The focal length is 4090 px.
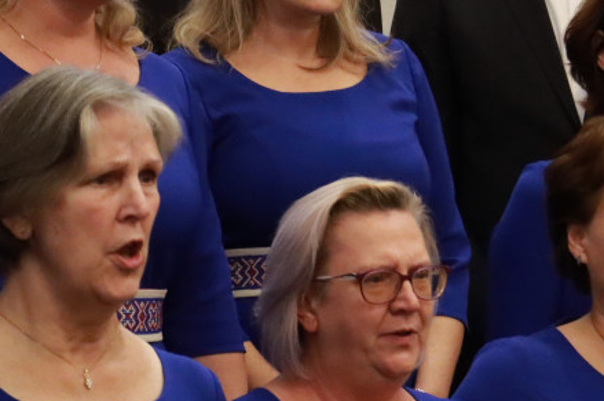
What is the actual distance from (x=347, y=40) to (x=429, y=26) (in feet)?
3.23

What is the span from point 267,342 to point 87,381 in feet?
2.26

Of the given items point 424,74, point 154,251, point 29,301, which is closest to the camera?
point 29,301

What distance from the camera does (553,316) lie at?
266 inches

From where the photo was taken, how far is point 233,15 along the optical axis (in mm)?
7009

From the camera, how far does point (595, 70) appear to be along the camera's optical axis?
7.30 m

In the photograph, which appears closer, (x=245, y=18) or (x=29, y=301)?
(x=29, y=301)

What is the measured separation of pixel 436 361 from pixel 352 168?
429 mm

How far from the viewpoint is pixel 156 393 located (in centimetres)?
525

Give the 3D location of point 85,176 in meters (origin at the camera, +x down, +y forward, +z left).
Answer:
(-0.03, 5.19, 0.27)

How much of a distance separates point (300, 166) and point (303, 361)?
0.93 m

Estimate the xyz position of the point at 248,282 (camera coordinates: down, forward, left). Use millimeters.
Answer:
(135, 6761, 89)

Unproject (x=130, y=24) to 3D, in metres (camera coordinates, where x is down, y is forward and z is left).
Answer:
(-0.29, 6.70, 0.28)

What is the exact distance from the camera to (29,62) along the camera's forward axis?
6.38 metres

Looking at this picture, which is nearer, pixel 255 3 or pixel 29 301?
pixel 29 301

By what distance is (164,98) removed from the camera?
21.3 feet

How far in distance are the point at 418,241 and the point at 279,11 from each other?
4.16 feet

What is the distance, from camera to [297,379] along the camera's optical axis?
581 centimetres

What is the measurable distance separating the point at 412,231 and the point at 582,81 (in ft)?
5.23

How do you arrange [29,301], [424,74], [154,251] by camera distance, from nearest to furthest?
1. [29,301]
2. [154,251]
3. [424,74]

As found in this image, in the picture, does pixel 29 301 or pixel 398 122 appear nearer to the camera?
pixel 29 301

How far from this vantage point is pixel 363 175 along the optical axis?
267 inches

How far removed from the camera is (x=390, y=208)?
5.84m
